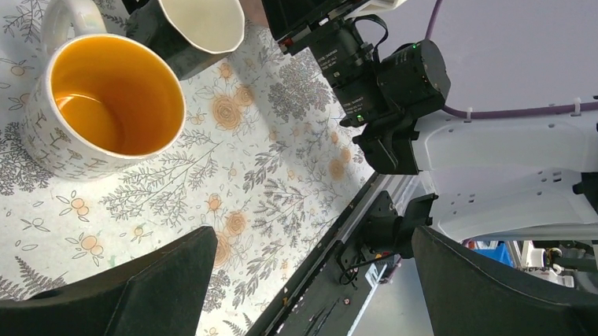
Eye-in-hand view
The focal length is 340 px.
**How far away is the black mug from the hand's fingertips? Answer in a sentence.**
The gap is 242 millimeters.

